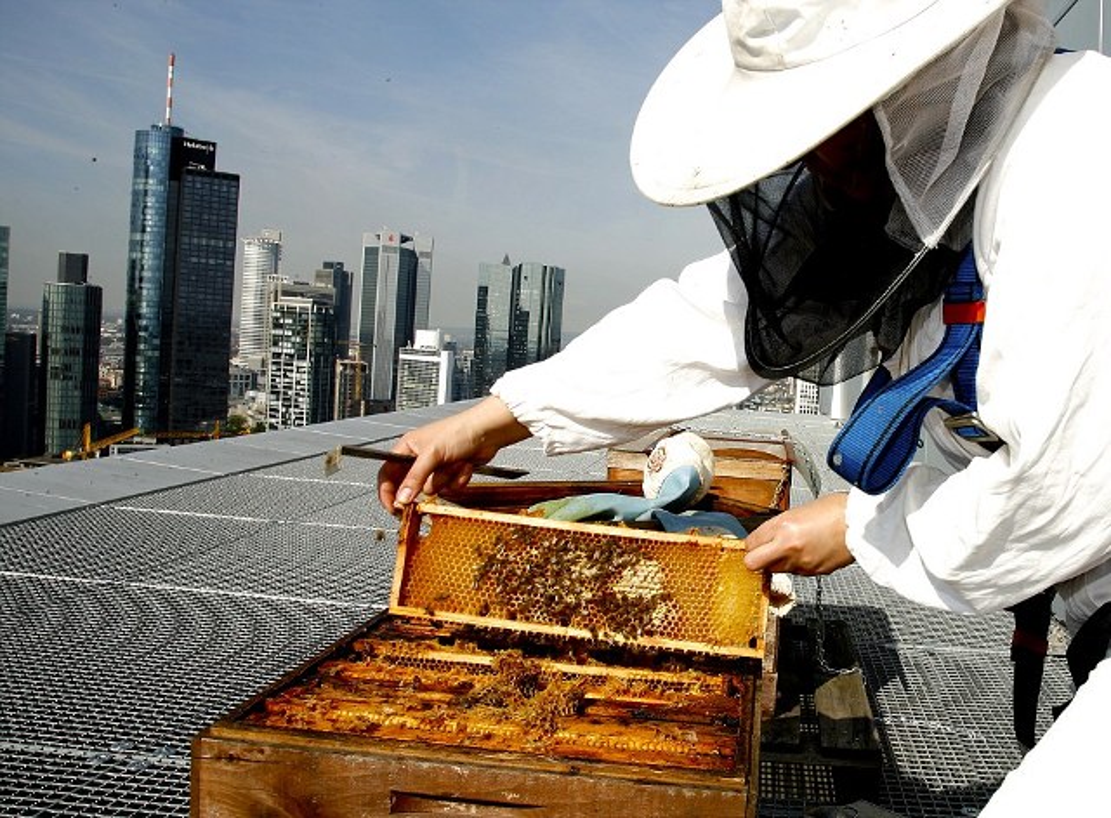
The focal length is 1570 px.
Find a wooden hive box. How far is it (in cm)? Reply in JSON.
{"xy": [731, 466], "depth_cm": 302.7}
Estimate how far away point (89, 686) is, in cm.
238.3
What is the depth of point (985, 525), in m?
1.612
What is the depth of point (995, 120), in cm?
165.9
